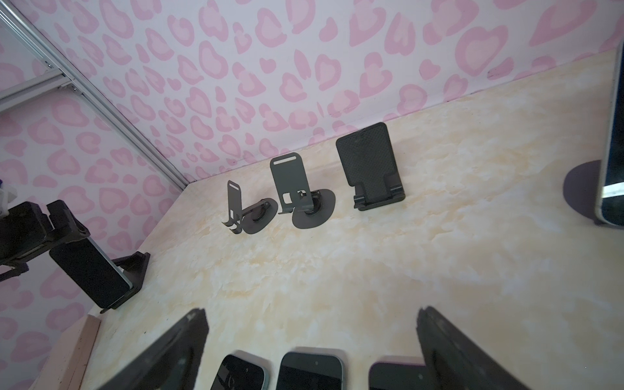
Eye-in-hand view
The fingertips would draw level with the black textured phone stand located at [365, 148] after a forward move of 9 inches.
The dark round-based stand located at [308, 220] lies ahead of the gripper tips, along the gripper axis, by 10 inches.
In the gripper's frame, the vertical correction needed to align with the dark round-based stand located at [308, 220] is 4 inches down.
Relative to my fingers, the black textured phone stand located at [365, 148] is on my right.
